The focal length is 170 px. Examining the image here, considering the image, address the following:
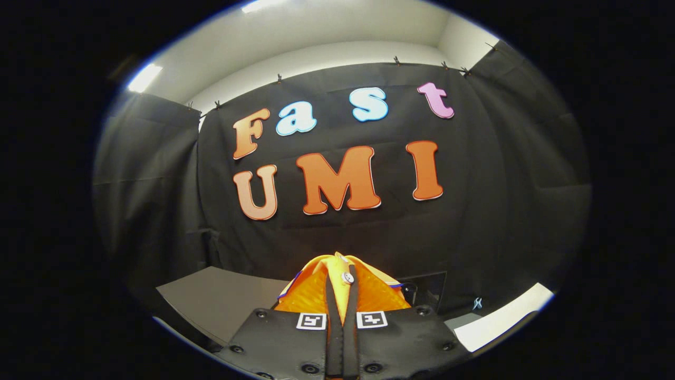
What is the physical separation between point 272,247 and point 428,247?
852 mm

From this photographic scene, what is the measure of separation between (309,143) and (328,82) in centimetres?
49.1

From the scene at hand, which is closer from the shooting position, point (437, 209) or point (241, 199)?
point (437, 209)

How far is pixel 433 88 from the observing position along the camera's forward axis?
0.72 meters

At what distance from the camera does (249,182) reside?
861 mm

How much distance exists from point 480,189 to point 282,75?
1.52m

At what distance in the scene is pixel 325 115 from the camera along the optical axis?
81.4 cm

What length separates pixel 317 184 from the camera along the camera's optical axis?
31.54 inches

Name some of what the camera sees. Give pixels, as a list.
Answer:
- orange garment (343,293)
- pale slab (506,319)
- flat grey panel (221,301)
- light strip (143,78)
- black cloth wall (506,184)

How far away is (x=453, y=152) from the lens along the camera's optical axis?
0.72 metres

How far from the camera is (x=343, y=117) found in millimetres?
800

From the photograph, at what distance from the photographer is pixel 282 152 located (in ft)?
2.73

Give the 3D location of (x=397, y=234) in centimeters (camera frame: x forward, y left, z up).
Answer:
(76.5, -26.6, -22.6)

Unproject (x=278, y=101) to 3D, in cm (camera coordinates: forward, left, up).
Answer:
(85.0, 39.4, 64.8)

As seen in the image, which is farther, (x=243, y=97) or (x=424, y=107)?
(x=243, y=97)

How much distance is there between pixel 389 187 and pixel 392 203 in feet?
0.30

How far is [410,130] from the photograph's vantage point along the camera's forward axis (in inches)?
29.30
